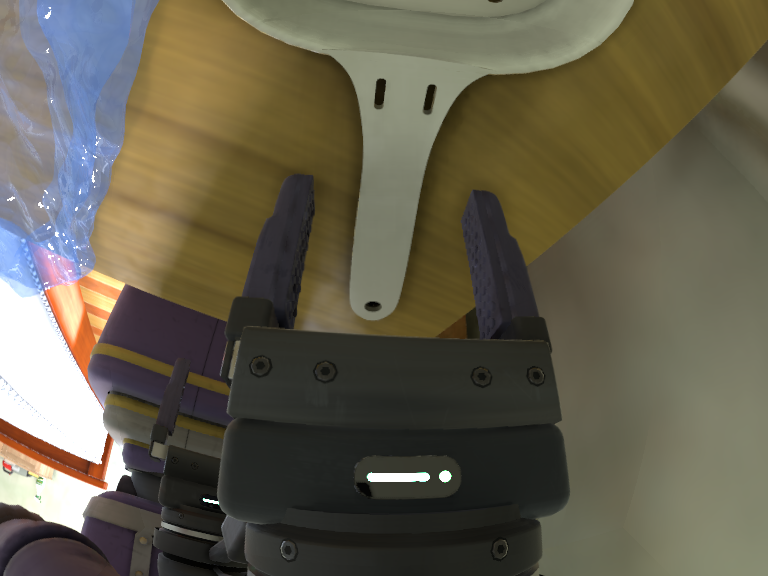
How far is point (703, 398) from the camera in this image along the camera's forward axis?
235 mm

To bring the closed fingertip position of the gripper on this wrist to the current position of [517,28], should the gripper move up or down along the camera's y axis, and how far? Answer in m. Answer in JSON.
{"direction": "up", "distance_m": 0.052}

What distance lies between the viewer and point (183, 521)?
5.80 inches

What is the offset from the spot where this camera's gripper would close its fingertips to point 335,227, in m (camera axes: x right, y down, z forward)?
(-0.026, 0.004, 0.042)

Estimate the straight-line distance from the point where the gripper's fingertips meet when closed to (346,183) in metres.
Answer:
0.032

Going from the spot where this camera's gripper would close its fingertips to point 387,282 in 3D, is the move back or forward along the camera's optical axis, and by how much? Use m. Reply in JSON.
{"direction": "forward", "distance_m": 0.051}

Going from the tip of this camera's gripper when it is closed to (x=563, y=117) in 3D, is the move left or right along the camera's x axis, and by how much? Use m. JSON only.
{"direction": "right", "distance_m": 0.070}

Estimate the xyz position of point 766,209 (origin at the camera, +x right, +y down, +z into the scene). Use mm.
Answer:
(403, -83, 207)

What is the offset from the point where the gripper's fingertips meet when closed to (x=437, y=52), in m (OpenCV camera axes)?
(0.013, -0.036, -0.039)

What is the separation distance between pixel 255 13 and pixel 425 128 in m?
0.063

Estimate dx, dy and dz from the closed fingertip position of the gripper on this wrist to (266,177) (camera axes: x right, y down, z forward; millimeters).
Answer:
(-55, -16, 19)

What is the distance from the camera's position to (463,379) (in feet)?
0.225

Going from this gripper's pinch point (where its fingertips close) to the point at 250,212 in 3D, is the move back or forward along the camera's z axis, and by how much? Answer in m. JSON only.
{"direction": "forward", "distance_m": 0.034}

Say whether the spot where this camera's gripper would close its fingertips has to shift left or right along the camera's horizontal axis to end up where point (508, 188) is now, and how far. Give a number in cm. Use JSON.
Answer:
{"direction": "right", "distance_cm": 5.3}

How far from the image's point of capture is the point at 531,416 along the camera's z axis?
6.5 centimetres

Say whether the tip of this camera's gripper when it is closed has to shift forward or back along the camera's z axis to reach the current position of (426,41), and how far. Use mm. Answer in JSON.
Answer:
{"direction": "back", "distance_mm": 37}

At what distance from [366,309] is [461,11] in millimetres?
156

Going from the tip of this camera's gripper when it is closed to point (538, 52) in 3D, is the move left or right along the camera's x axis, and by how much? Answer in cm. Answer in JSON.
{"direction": "right", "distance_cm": 4.4}

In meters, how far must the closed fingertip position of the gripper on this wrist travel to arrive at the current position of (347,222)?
0.045

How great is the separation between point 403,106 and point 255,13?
2.07 inches
